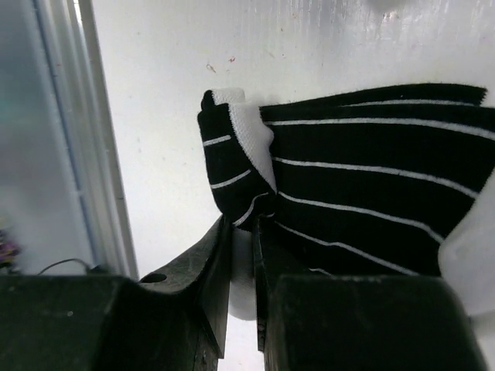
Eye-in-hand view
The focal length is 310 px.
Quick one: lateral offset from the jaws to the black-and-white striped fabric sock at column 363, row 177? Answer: right: 4 cm
